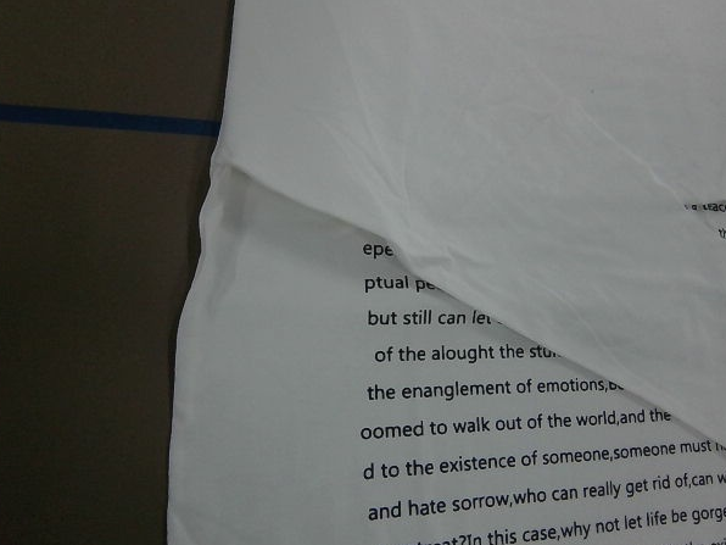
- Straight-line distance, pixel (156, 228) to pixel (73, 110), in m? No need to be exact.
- 0.08 metres
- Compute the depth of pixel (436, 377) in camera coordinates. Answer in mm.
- 354 millimetres
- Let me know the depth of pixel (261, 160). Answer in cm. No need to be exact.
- 35 centimetres
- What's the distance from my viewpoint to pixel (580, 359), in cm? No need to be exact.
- 38 centimetres
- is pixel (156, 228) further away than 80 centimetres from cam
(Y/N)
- N
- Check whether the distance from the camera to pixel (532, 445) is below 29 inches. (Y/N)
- Y
